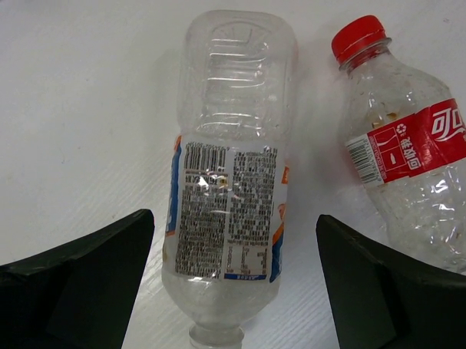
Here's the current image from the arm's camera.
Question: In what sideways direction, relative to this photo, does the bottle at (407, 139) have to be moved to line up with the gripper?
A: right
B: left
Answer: B

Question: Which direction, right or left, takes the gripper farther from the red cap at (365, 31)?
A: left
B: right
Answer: A

